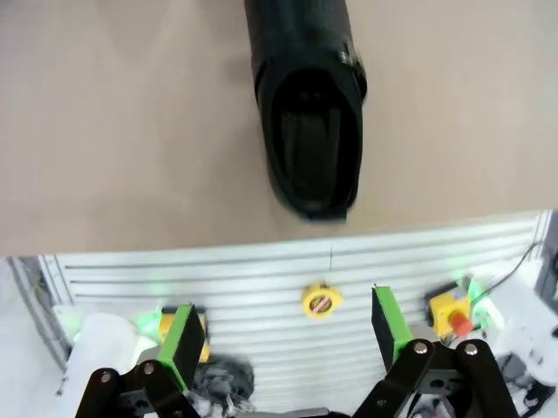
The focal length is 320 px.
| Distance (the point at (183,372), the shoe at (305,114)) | 16.1 centimetres |
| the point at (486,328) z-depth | 54.8 centimetres |
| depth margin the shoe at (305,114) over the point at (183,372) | 8.6 centimetres |
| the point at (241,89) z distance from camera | 26.9 centimetres |
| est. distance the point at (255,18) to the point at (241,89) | 7.4 centimetres |
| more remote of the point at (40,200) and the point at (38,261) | The point at (38,261) |
